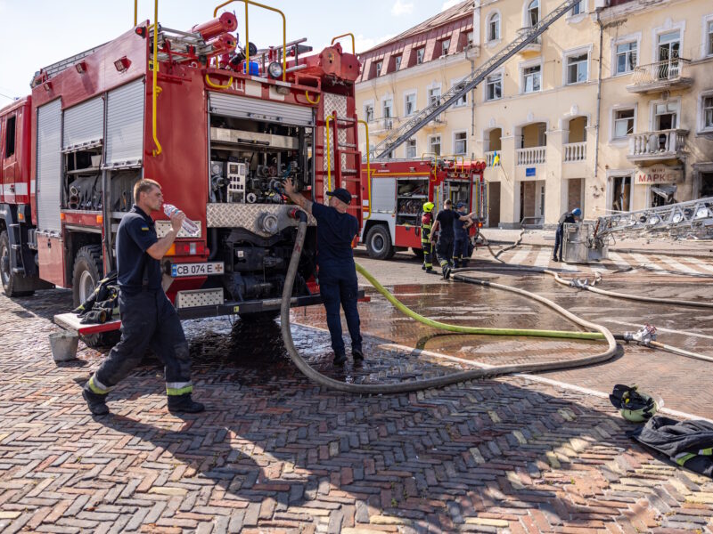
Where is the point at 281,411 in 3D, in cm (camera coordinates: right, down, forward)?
(-59, 113, 479)

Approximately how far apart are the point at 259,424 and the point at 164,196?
2.50 meters

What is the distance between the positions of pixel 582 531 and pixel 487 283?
858 centimetres

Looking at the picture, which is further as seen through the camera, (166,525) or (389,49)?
(389,49)

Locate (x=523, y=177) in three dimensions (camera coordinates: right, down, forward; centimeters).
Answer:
(801, -429, 2915)

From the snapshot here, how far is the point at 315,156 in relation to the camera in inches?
282

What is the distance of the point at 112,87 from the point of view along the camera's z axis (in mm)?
6330

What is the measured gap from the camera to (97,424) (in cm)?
453

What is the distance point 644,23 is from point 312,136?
21.7 m

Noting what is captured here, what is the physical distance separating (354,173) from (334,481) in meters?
4.58

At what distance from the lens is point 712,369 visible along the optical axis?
5.93 metres

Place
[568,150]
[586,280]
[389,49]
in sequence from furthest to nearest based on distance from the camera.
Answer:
[389,49] → [568,150] → [586,280]

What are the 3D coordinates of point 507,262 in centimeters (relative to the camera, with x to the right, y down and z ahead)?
(396, -10, 1594)

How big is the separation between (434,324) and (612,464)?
11.8 ft

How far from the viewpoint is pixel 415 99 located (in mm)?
34833

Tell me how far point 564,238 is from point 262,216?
1152cm

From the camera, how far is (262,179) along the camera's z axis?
7.02 metres

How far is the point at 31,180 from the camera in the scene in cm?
873

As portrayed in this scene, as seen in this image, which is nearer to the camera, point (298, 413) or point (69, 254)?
point (298, 413)

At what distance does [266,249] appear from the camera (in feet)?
21.8

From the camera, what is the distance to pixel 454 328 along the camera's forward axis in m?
7.32

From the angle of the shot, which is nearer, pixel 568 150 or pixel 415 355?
pixel 415 355

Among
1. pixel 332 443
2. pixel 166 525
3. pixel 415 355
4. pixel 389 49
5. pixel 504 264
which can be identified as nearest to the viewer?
pixel 166 525
